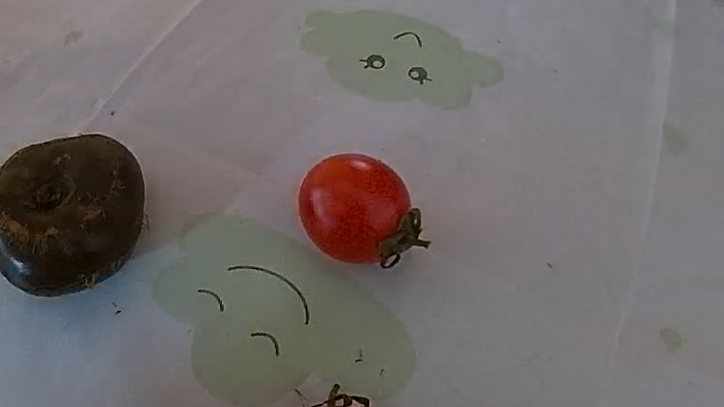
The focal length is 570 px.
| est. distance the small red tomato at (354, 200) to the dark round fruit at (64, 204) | 7 centimetres |
